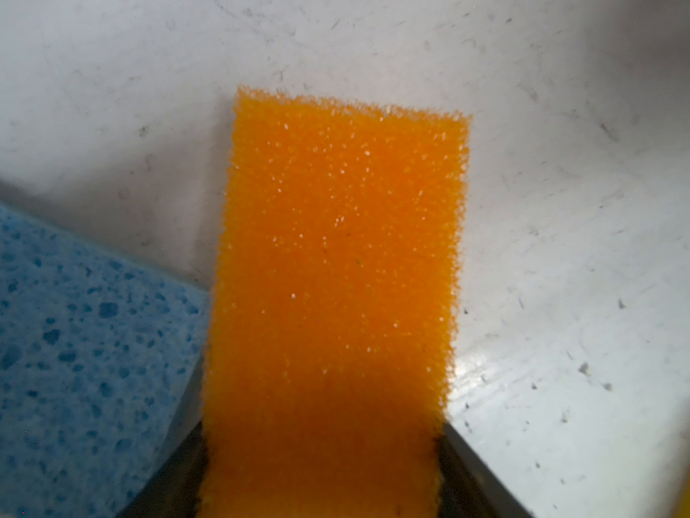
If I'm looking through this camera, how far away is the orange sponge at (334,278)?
Looks like 0.081 m.

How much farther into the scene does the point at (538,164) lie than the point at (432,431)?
Around 0.024 m deeper.

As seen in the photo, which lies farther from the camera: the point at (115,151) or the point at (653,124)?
My answer is the point at (653,124).

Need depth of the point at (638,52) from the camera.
The point at (638,52) sits about 0.115 m away.

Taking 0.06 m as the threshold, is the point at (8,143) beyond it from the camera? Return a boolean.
true

